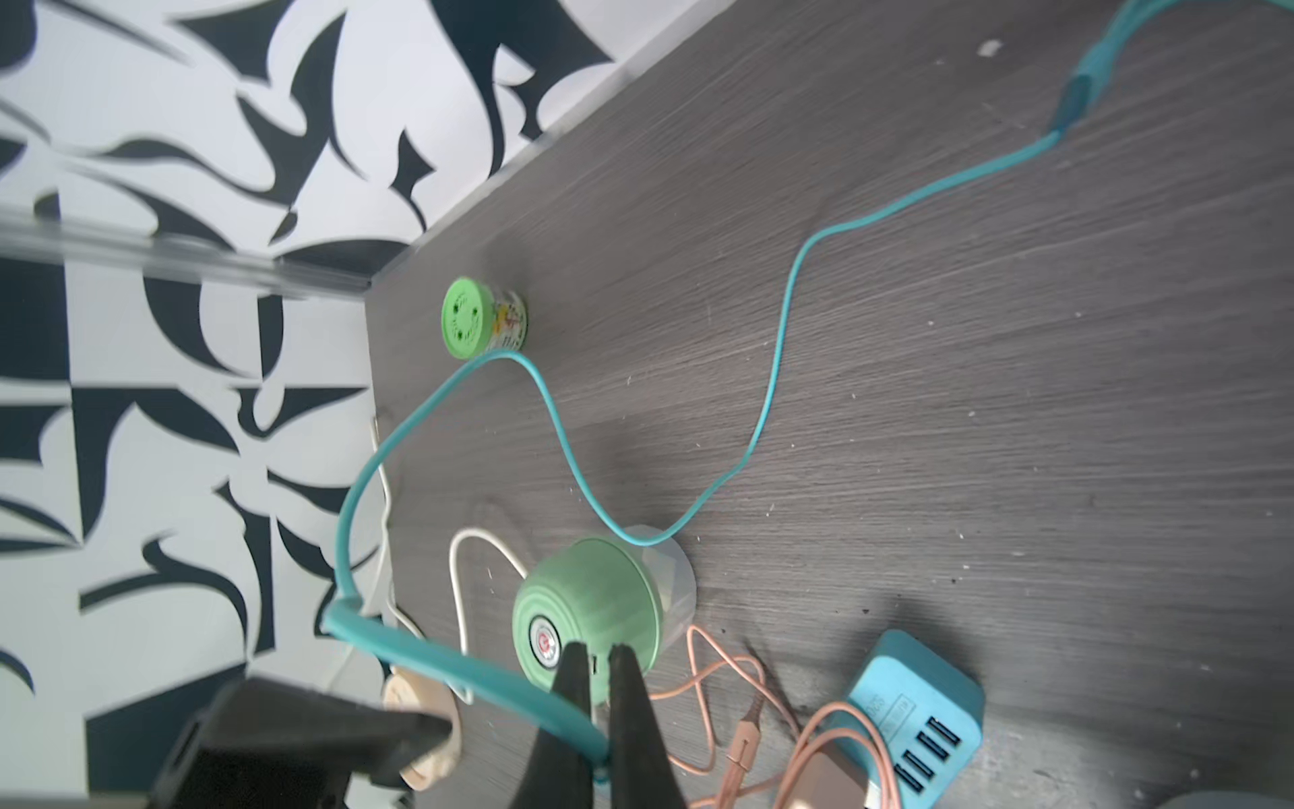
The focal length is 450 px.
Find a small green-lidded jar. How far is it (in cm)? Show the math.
Position in the image: (482, 313)
Edge pixels: (442, 318), (527, 318)
Size in pixels = 527 - 442 = 85 px
True size ≈ 7.9 cm
Depth = focal length · true size / size in pixels = 450 · 7.9 / 85 = 41.8 cm
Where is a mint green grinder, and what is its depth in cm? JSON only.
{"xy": [608, 594], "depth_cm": 25.7}
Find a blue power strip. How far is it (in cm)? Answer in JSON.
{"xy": [923, 703], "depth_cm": 21.4}
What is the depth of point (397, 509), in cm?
63.1
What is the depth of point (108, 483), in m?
0.50
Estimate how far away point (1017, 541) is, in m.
0.21
